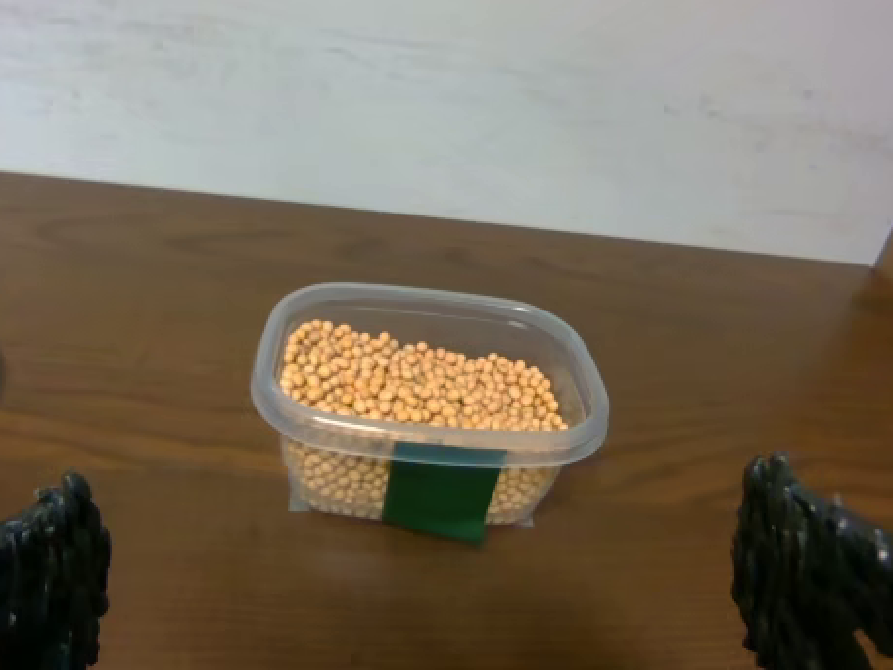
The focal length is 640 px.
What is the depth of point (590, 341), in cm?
45.9
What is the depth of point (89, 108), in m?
0.56
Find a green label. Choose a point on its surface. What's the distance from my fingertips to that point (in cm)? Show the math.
Where the fingertips would meet: at (405, 547), depth: about 9.5 cm
Green label: at (437, 500), depth: about 27.6 cm
Forward = object depth - fingertip depth = 27.6 - 9.5 = 18.1 cm
Right of the fingertips: about 1.4 cm
Down from the fingertips: about 4.6 cm
Straight-line distance = sqrt(forward^2 + right^2 + down^2) = sqrt(18.1^2 + 1.4^2 + 4.6^2) = 18.7 cm
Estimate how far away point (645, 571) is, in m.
0.29
